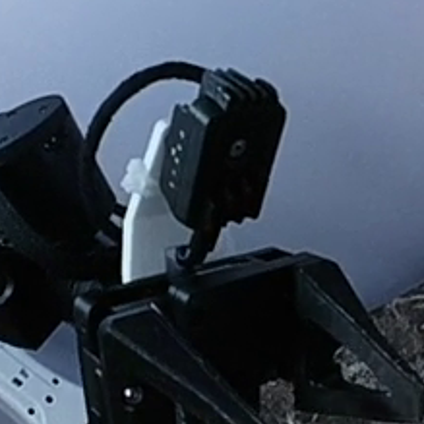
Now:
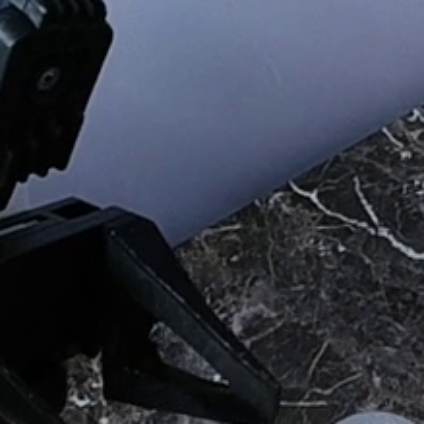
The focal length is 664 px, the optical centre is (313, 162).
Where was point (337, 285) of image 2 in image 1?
out of view
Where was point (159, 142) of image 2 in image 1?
[356, 216]
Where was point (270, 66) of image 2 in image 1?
out of view
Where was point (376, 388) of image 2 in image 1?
out of view
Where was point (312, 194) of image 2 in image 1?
out of view
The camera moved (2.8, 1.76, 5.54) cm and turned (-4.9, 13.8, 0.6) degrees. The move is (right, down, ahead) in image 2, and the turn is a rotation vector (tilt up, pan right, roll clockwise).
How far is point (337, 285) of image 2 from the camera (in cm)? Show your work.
In image 1: out of view, so can't triangulate
Depth by eye ≈ 55.8 cm
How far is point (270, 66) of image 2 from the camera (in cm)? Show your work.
In image 1: out of view, so can't triangulate
Depth by eye ≈ 68.6 cm
